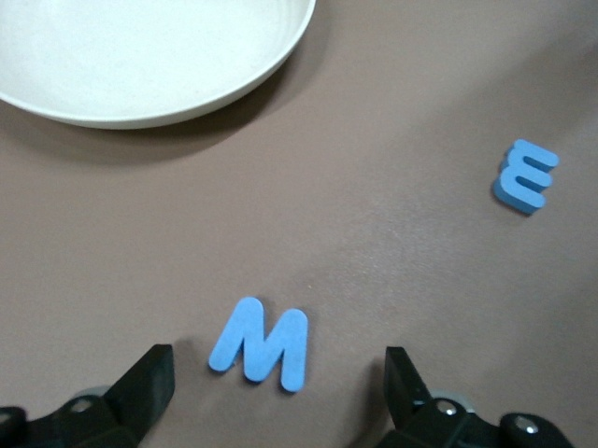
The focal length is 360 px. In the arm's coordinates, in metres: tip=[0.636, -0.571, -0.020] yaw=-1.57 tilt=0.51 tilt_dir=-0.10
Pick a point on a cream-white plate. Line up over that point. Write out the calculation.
Cream-white plate: pixel (108, 64)
Where the gripper would land: (279, 364)
Error right in the image ≈ -0.099 m
Error up in the image ≈ 0.160 m
Image right, in the arm's axes = (cos(yaw), sin(yaw)) = (cos(-1.57), sin(-1.57)) = (0.001, -1.000)
Image up, in the arm's axes = (-sin(yaw), cos(yaw)) = (1.000, 0.001)
Move = error right · image right + error up · image up = -0.099 · (0.001, -1.000) + 0.160 · (1.000, 0.001) = (0.160, 0.099) m
New position = tip + move = (0.636, -0.571) + (0.160, 0.099) = (0.796, -0.472) m
Length of the move = √(0.160² + 0.099²) = 0.188 m
Lined up before moving (within 0.02 m)? 0.188 ≥ 0.02, so no
